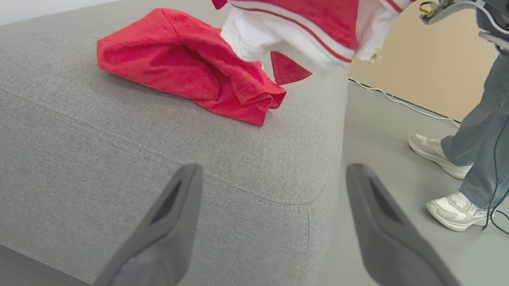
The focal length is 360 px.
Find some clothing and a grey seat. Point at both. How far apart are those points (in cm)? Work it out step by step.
Clothing: pixel (167, 52), depth ≈ 40.4 cm
Grey seat: pixel (52, 145), depth ≈ 38.7 cm
Offset in the image plane ≈ 15.9 cm
Depth offset = 40.4 - 38.7 = 1.7 cm
Straight-line distance = √(offset in the image plane² + depth offset²) = √(15.9² + 1.7²) = 16.0 cm
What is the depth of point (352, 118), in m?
1.43
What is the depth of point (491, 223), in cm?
110.5
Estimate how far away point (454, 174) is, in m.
1.26
